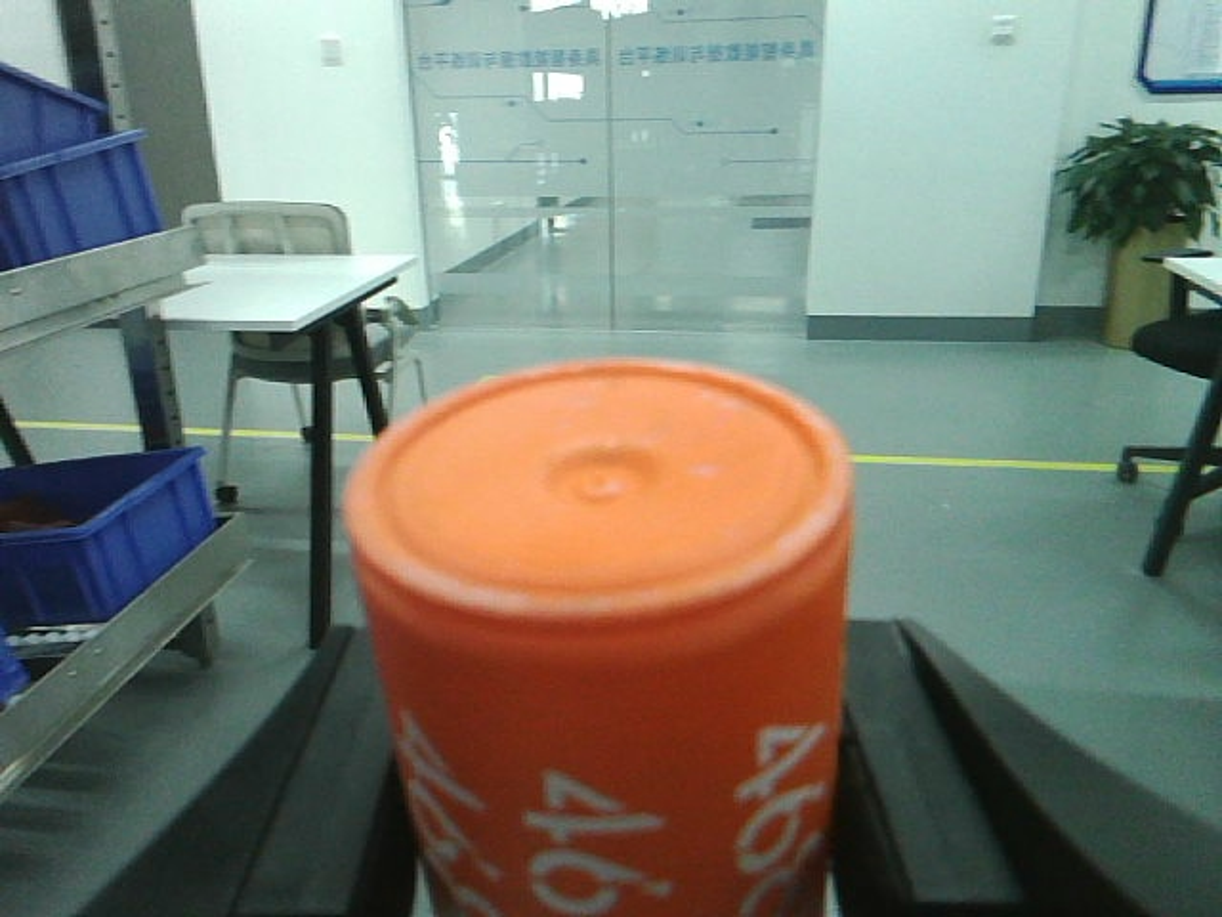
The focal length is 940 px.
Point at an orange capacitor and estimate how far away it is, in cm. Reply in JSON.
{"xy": [602, 631], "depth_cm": 6.7}
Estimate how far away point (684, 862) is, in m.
0.076
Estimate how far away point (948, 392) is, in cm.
346.7
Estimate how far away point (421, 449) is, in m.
0.086
